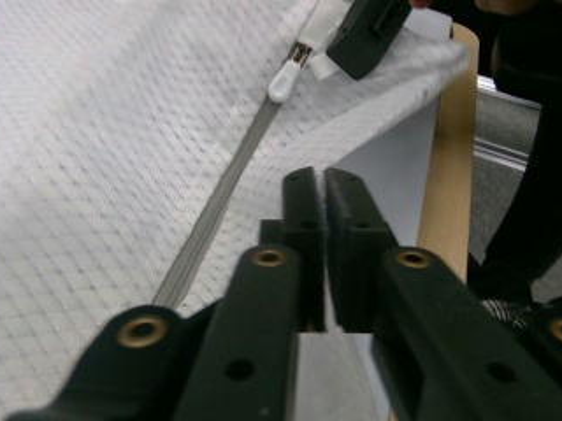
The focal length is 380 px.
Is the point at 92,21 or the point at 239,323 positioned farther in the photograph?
the point at 92,21

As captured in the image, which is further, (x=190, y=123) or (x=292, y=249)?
(x=190, y=123)

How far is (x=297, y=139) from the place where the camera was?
203mm

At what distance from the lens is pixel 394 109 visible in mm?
188

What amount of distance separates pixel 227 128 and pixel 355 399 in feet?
0.48

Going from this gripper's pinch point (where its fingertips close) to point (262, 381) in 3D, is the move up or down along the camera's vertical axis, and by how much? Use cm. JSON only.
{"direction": "down", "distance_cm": 2.0}

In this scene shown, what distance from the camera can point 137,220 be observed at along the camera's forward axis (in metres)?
0.18

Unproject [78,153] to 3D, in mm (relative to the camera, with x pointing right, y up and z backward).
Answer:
(-95, 27, -182)

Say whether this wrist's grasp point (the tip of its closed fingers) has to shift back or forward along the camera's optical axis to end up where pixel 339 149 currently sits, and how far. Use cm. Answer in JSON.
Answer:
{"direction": "forward", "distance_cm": 6.5}

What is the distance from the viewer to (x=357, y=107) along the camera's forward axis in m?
0.20

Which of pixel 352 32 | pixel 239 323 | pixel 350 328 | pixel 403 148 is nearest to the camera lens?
pixel 239 323

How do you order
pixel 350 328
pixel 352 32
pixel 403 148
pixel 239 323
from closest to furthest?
pixel 239 323
pixel 350 328
pixel 352 32
pixel 403 148

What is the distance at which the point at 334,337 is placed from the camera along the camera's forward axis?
0.15 meters

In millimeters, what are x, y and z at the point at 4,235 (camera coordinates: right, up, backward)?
(-112, -10, -158)

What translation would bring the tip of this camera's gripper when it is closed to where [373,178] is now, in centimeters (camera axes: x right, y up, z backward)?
(3.8, 2.0, -10.1)

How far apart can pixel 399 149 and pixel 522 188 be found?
21.0 centimetres

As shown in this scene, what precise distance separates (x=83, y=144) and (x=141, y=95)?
41mm

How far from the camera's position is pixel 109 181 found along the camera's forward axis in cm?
18.1

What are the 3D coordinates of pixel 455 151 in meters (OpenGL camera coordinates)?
(0.113, 0.038, -0.242)

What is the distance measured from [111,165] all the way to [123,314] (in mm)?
138

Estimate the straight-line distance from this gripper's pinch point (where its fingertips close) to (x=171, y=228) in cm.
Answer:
9.4

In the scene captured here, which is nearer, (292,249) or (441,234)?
(292,249)

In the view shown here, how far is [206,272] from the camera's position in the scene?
166 mm

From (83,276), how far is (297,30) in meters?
0.16

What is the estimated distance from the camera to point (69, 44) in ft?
0.77

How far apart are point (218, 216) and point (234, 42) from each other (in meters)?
0.10

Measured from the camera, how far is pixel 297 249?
86mm
